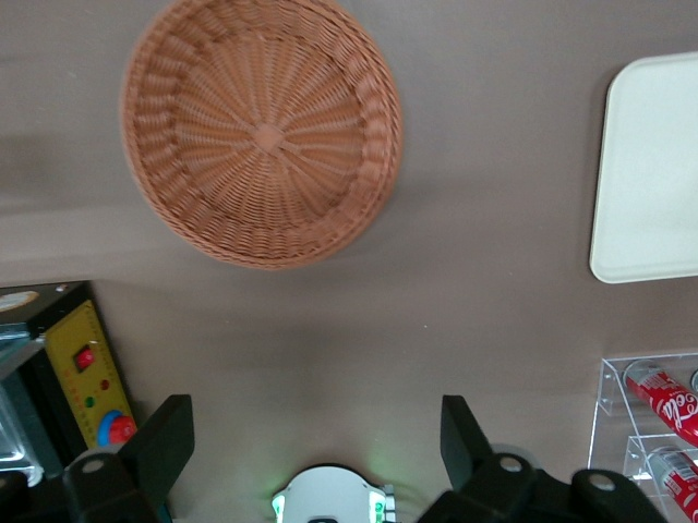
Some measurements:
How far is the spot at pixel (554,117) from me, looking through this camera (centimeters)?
Around 48.3 centimeters.

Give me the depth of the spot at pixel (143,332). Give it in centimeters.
Around 59.5 centimeters.

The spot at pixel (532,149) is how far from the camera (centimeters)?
Around 49.6 centimeters.

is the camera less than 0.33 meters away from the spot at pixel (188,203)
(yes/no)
No.

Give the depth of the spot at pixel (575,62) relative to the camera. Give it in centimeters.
Around 46.1 centimeters.

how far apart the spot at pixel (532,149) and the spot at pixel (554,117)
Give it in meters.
Around 0.041 meters.

